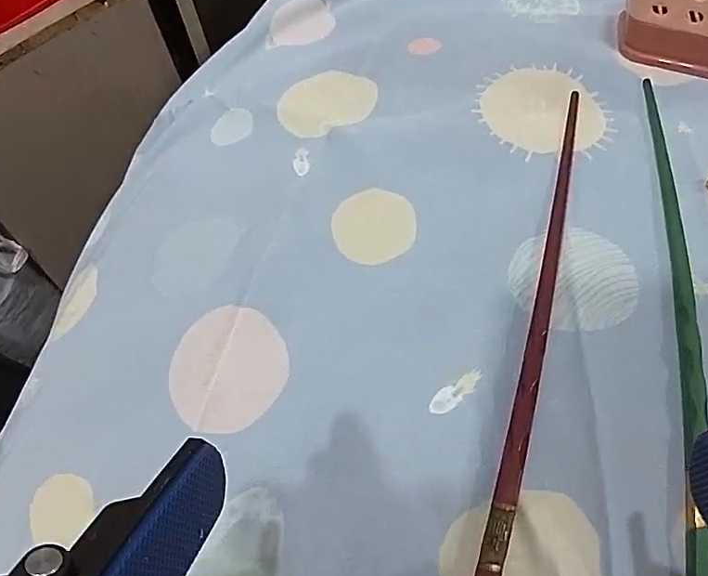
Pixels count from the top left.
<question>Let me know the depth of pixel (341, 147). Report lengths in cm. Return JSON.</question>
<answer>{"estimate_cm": 26.0}</answer>
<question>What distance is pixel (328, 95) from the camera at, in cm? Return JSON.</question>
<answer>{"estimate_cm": 28.8}</answer>
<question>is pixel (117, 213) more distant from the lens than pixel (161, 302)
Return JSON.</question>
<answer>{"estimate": true}</answer>
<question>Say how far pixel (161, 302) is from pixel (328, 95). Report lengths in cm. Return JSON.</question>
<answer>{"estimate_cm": 13.9}</answer>
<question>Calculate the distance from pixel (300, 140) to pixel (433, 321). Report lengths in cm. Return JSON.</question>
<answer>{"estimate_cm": 12.1}</answer>
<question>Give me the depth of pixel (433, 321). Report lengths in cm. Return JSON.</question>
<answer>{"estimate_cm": 19.8}</answer>
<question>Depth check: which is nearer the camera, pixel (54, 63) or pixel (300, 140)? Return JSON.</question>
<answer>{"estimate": "pixel (300, 140)"}</answer>
